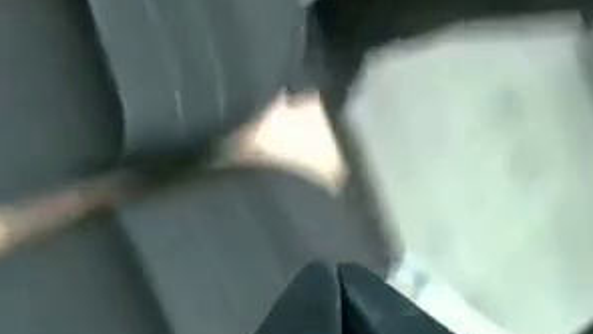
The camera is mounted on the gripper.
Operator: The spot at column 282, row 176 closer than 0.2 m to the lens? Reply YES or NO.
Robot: NO
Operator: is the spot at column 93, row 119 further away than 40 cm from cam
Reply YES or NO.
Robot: NO
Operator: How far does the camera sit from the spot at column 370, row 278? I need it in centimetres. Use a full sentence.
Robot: The spot at column 370, row 278 appears at a camera distance of 9.7 cm.
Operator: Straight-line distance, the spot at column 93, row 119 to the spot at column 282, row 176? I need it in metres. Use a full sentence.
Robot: In the real scene, the spot at column 93, row 119 and the spot at column 282, row 176 are separated by 0.093 m, point to point.
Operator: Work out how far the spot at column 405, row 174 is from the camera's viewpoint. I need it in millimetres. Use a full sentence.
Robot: The estimated depth of the spot at column 405, row 174 from the camera is 1606 mm.
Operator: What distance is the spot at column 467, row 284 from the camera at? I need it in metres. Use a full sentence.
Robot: The estimated depth of the spot at column 467, row 284 from the camera is 1.653 m.
